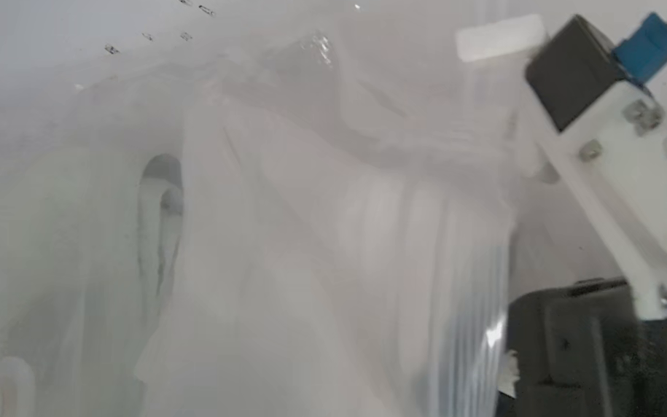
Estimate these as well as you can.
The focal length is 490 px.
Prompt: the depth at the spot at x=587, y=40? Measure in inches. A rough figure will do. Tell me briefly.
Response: Roughly 5 in.

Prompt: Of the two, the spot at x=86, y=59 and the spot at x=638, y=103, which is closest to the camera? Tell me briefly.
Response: The spot at x=638, y=103 sits closer.

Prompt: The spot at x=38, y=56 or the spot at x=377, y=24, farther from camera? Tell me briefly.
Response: I think the spot at x=38, y=56.

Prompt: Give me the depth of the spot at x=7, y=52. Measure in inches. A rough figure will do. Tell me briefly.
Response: Close to 14 in.

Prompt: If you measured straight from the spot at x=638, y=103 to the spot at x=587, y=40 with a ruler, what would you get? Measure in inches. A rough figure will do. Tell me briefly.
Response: About 1 in, straight-line.

